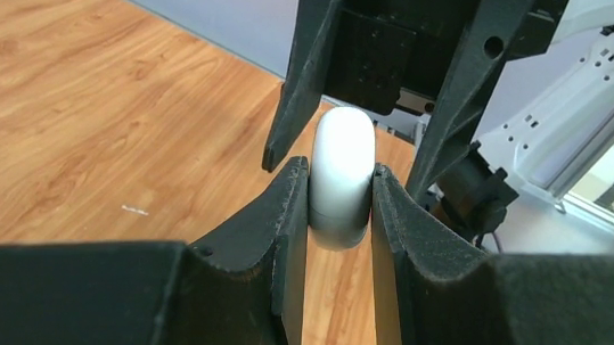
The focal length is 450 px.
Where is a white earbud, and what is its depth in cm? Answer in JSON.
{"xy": [343, 150], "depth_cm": 13.4}
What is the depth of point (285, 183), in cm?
11.8
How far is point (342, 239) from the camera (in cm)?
13.4
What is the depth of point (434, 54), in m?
0.224
